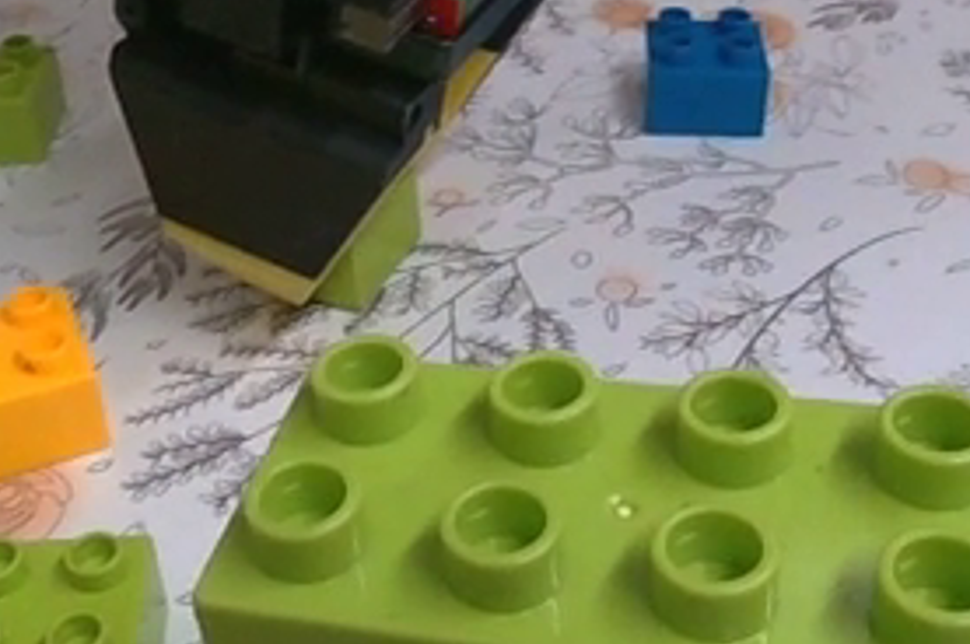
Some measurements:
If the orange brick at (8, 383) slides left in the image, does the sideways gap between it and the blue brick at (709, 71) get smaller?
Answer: no
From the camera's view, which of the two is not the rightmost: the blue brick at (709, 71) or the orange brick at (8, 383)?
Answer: the orange brick
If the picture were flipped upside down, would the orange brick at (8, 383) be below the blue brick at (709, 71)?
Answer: no
